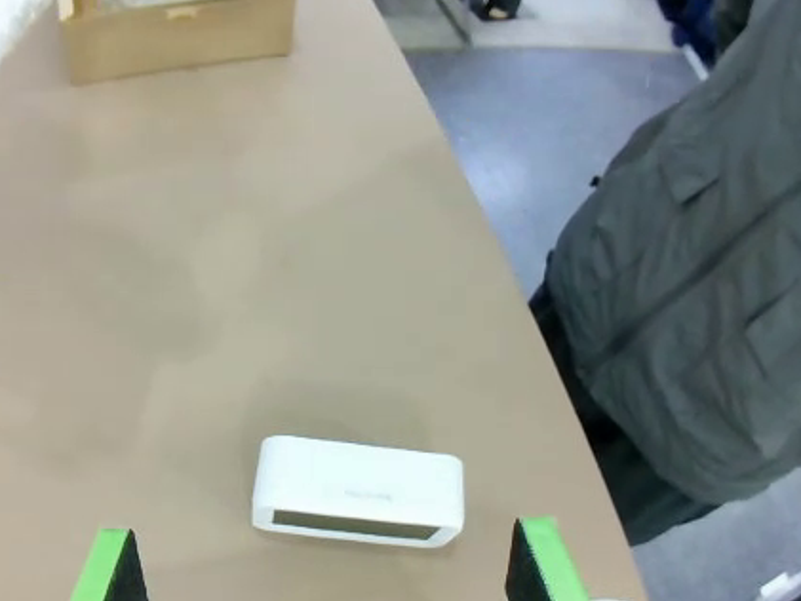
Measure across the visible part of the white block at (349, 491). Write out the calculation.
Physical size ~ 13.3 cm
Opposite edges: (255, 481), (463, 504)
Size in pixels = sqrt((463 - 255)**2 + (504 - 481)**2) = 209 px
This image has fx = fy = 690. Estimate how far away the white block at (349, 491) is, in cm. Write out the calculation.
Distance = focal length * physical size / size in pixels = 690 * 13.3 / 209 = 43.9 cm
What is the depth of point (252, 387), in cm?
52.9
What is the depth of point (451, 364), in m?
0.556
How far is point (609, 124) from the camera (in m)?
2.118
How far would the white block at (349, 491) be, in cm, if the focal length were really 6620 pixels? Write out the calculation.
Distance = focal length * physical size / size in pixels = 6620 * 13.3 / 209 = 421.3 cm
